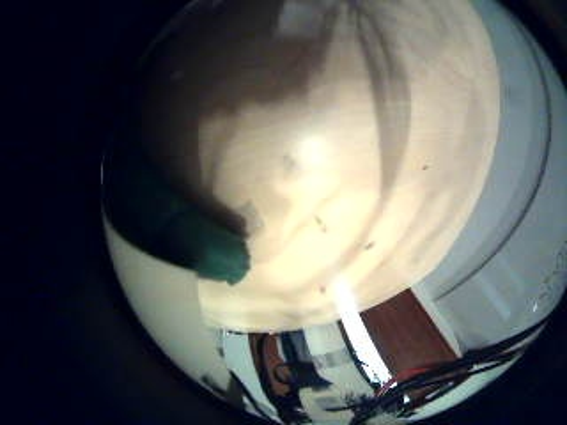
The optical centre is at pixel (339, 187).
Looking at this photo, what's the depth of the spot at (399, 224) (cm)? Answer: 7 centimetres
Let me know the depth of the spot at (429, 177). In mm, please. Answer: 63 millimetres
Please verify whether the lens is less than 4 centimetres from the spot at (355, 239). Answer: No
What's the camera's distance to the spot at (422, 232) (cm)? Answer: 9 centimetres
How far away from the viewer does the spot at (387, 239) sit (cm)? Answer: 8 centimetres
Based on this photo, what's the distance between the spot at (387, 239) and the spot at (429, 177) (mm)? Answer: 45 millimetres
